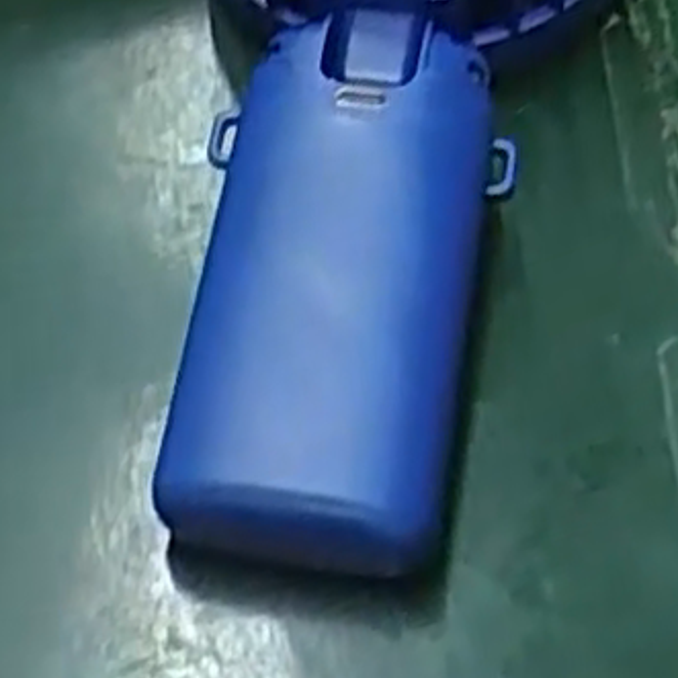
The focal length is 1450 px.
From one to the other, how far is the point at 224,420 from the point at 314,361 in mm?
17

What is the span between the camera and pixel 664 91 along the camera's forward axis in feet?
0.931

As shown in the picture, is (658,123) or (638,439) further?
(658,123)

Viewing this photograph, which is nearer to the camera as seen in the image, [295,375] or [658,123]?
[295,375]

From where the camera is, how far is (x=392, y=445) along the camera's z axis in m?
0.221

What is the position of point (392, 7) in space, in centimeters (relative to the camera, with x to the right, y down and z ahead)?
(1.0, -6.0, 26.1)

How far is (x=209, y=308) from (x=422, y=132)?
0.045 meters

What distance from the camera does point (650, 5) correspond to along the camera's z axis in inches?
11.55

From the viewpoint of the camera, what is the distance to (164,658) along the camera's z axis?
23.1 centimetres

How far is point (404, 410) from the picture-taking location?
222mm

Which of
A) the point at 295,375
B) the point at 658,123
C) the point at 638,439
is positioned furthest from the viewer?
the point at 658,123

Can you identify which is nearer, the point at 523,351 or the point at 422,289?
the point at 422,289

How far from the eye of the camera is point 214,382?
228 millimetres

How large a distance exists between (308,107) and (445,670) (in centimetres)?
9.6

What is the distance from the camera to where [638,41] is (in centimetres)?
28.9

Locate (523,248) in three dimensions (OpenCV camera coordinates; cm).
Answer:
(3.4, -1.7, 26.8)

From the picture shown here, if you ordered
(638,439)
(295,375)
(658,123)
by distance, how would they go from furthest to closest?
(658,123)
(638,439)
(295,375)

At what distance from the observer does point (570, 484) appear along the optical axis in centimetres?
24.6

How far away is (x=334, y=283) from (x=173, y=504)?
0.043 metres

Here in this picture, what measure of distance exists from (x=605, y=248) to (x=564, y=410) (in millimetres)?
33

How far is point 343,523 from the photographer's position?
22.1cm

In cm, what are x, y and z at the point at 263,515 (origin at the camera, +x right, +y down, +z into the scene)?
(-1.2, 2.7, 22.2)
